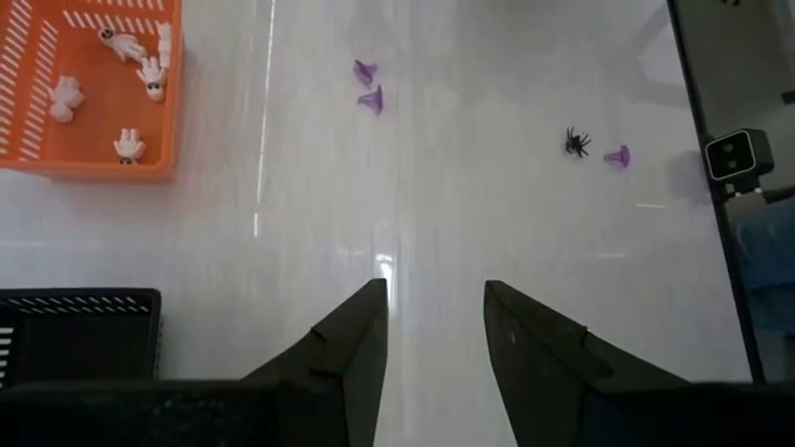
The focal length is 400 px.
Toward the black basket located at column 78, row 333: does the black spider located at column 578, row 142 go closer to the camera or farther from the camera?
Closer.

Where the black basket located at column 78, row 333 is the reference, is the black spider right or left of it in the photo?
Right.

In the image, is the black basket located at column 78, row 333 up or down from the black spider?
Down.

